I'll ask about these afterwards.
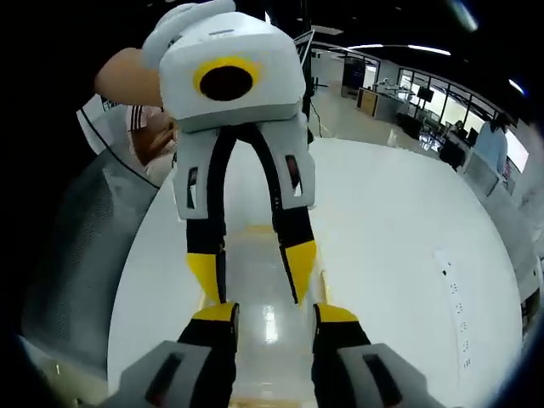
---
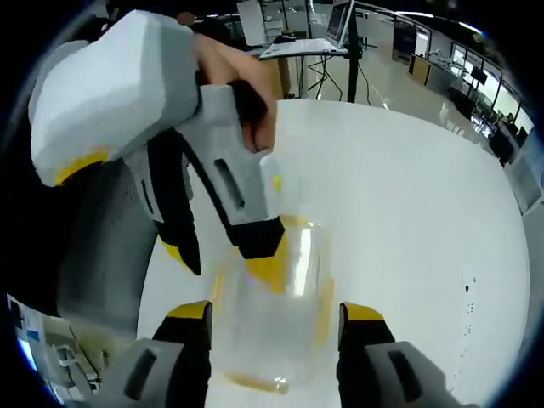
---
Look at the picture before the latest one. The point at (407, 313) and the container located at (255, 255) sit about twenty-five centimetres from each other.
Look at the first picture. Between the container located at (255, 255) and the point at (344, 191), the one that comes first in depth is the container located at (255, 255).
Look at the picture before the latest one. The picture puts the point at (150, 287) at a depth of twenty-one centimetres.
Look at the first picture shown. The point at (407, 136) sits two hundred seventy-six centimetres from the camera.
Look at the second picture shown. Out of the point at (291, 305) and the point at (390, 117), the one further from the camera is the point at (390, 117).
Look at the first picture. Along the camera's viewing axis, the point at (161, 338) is sixteen centimetres out.
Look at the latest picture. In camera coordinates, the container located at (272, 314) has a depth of twenty-one centimetres.
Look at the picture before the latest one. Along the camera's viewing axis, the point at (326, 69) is three hundred eighty-eight centimetres out.
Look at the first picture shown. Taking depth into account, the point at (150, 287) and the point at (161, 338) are eight centimetres apart.
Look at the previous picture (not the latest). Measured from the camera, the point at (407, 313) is eighteen centimetres away.
